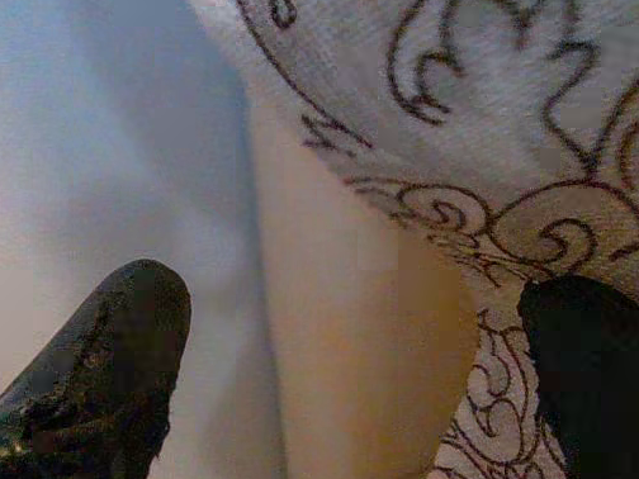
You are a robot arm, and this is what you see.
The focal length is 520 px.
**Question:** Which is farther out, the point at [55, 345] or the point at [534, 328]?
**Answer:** The point at [534, 328].

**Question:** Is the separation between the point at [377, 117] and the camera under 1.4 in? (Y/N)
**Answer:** N.

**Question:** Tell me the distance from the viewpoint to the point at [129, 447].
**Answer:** 2.7 in.

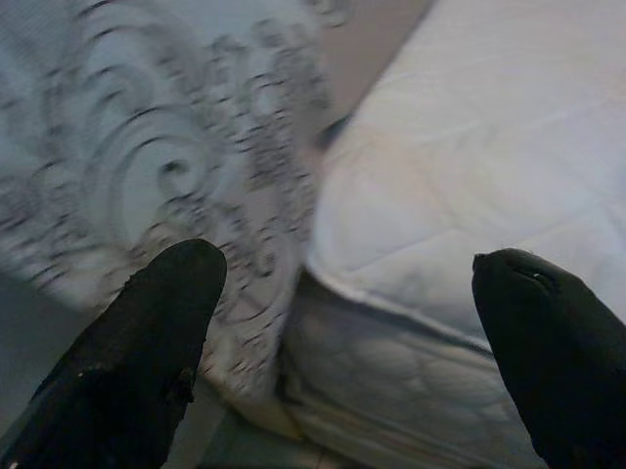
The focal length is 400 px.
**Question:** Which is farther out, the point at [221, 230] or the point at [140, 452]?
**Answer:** The point at [221, 230].

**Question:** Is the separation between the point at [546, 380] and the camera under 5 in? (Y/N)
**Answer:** Y.

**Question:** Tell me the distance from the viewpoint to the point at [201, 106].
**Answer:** 8.8 in.

